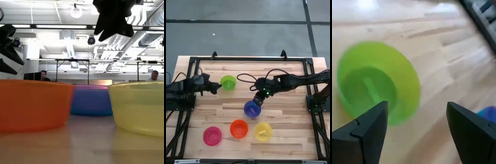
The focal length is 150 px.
Please report the distance between the fingertips and the lime green bowl at column 376, row 86. Roughly is fine.
140 millimetres
